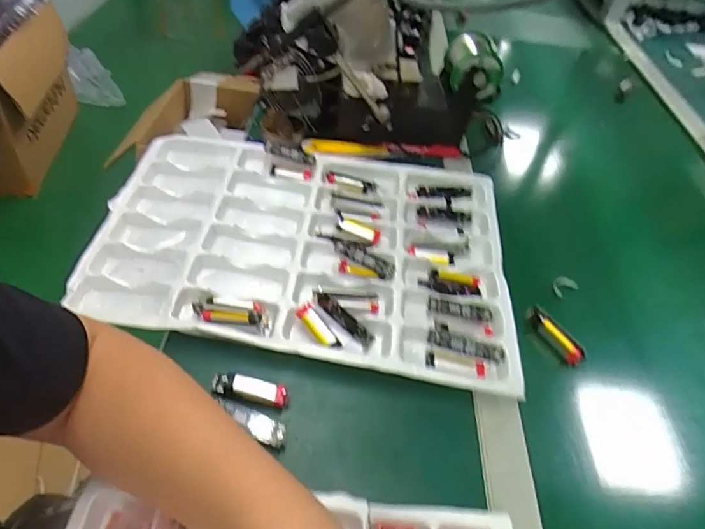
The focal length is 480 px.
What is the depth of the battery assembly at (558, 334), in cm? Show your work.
Opposite edges: (530, 308), (581, 362)
Physical span ≈ 7.8 cm
Span in pixels = √((581 − 530)² + (362 − 308)²) = 74 px
Depth = focal length × physical span ÷ span in pixels = 480 × 7.8 ÷ 74 = 50.6 cm
